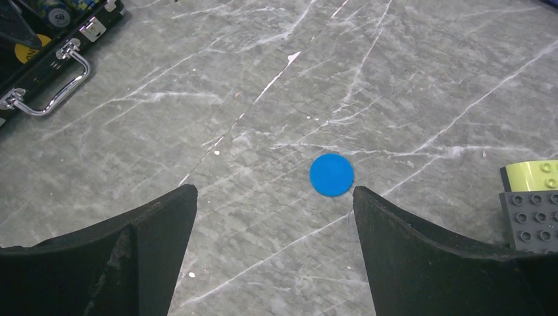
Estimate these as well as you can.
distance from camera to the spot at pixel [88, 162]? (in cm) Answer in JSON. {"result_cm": 36.7}
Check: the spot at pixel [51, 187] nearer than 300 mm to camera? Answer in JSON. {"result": false}
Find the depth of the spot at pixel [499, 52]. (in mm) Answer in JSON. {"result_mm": 361}
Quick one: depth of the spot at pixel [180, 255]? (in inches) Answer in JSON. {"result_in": 5.0}
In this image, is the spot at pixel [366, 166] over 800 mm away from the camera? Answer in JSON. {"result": false}
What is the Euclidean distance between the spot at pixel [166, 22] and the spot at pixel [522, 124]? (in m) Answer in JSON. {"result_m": 0.492}
